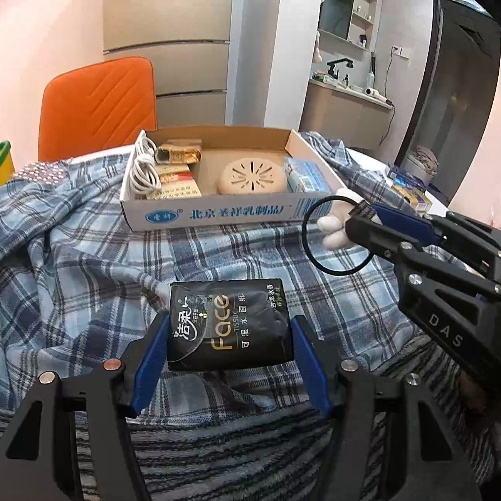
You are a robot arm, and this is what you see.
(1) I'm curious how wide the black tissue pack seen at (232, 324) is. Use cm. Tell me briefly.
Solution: Roughly 5.9 centimetres.
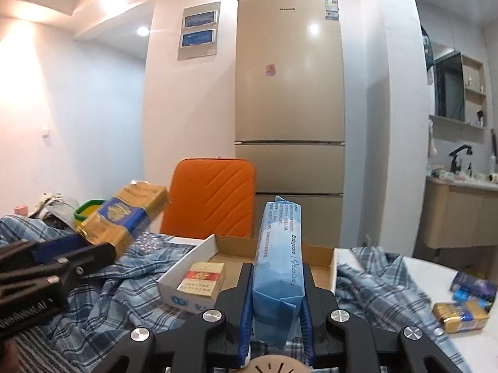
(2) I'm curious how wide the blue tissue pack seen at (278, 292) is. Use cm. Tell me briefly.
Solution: Roughly 2.0 centimetres.
